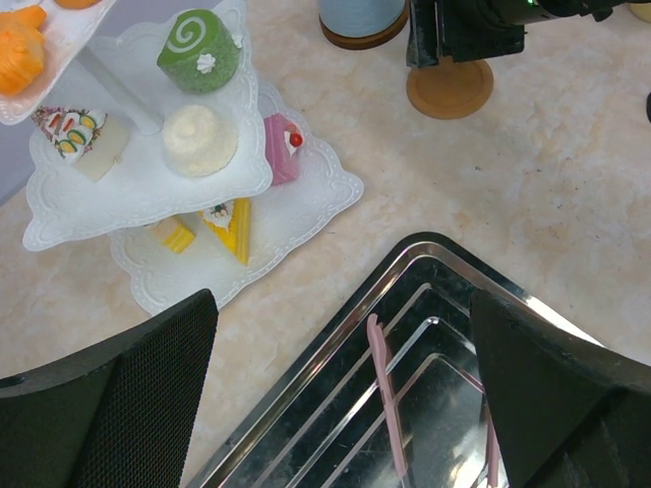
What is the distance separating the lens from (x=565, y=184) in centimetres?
39.9

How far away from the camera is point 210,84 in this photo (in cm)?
35.4

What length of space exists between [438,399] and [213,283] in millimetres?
240

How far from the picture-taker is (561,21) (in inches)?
18.21

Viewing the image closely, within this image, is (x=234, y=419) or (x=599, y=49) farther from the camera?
(x=599, y=49)

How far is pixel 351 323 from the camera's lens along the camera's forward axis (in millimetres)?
400

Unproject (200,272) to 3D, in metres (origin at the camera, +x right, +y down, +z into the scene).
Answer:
(-0.126, 0.030, 0.452)

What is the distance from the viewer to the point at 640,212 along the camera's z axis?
14.70 inches

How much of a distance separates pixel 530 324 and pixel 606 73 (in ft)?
1.443

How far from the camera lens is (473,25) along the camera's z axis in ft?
1.153

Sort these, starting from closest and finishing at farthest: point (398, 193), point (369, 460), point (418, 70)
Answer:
point (369, 460) → point (398, 193) → point (418, 70)

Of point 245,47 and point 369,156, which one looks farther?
point 369,156

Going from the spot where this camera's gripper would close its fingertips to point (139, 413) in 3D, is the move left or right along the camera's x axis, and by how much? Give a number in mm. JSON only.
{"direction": "left", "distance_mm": 45}

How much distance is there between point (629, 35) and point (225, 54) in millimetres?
408

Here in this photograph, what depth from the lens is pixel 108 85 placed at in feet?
1.027

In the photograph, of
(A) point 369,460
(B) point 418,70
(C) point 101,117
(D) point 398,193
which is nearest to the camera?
(C) point 101,117

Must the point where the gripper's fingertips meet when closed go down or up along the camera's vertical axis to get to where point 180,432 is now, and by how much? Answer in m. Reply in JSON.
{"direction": "down", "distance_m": 0.031}

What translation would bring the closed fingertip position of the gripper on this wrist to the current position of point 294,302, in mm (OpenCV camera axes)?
(-35, 37, 274)

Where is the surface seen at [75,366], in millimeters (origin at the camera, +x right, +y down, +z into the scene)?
(-47, 23, 85)

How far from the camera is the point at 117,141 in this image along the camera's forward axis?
35.3 centimetres

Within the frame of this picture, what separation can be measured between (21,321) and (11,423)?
0.528 metres

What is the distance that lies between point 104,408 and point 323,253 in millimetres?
356

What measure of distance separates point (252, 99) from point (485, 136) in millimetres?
236

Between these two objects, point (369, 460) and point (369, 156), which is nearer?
point (369, 460)

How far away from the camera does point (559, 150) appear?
412mm

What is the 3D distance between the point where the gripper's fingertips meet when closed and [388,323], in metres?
0.254

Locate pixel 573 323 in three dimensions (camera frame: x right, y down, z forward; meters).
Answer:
(0.206, 0.067, 0.356)
